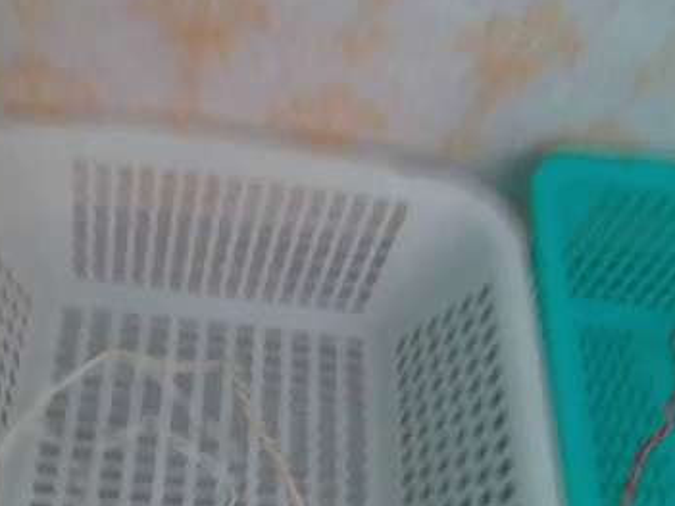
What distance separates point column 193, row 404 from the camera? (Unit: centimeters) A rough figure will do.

39 cm

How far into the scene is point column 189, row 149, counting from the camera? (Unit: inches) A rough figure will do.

14 in

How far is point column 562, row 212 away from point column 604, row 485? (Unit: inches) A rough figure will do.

6 in

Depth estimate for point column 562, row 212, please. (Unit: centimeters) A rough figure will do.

42 cm

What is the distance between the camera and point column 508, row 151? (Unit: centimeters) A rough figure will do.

42 cm

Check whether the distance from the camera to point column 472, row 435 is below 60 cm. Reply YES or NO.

YES

